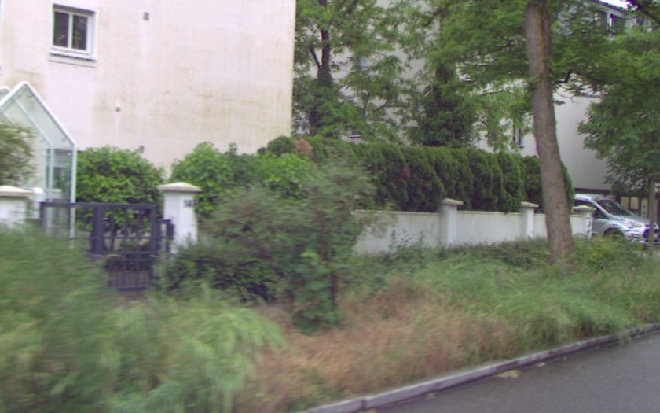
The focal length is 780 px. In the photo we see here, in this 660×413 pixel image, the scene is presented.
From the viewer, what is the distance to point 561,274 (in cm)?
1055

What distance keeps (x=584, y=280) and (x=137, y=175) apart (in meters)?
7.25

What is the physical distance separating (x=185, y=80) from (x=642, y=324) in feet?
33.3

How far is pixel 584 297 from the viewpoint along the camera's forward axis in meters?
9.23

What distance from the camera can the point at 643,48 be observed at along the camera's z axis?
1623 cm

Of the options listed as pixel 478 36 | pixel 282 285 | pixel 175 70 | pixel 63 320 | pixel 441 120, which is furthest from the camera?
pixel 441 120

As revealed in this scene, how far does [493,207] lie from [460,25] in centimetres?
637

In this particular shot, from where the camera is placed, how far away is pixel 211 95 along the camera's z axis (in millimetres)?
16893

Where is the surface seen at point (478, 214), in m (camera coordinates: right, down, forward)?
(3.18, 0.16, 18.01)

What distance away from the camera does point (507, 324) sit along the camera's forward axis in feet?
25.3

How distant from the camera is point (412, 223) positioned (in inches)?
623

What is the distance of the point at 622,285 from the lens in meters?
10.3

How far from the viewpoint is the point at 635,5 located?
13.8 meters

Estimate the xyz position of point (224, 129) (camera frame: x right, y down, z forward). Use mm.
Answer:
(-2360, -1640, 17192)

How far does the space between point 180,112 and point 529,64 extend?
7237 mm

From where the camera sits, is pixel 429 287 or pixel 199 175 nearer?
pixel 429 287

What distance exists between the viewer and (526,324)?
7880 millimetres

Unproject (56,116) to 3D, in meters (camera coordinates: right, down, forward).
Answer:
(-5.22, -1.65, 14.29)

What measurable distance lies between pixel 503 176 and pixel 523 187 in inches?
40.7

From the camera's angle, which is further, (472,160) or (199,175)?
(472,160)

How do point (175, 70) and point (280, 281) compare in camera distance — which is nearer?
point (280, 281)

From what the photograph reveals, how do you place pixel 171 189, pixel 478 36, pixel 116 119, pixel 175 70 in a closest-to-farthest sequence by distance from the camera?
1. pixel 171 189
2. pixel 478 36
3. pixel 116 119
4. pixel 175 70

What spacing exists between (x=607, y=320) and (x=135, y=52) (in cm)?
1041
